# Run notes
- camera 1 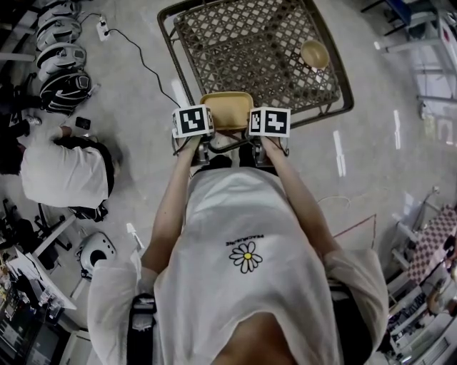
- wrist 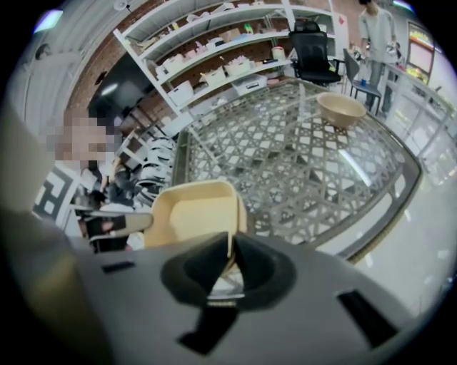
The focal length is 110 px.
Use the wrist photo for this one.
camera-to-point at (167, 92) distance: 1.350 meters.
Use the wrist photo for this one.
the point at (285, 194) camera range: 0.169 meters.
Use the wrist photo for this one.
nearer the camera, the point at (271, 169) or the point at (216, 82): The point at (271, 169).
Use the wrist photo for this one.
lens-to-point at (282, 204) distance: 0.163 meters.
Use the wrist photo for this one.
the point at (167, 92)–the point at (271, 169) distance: 2.195 meters.
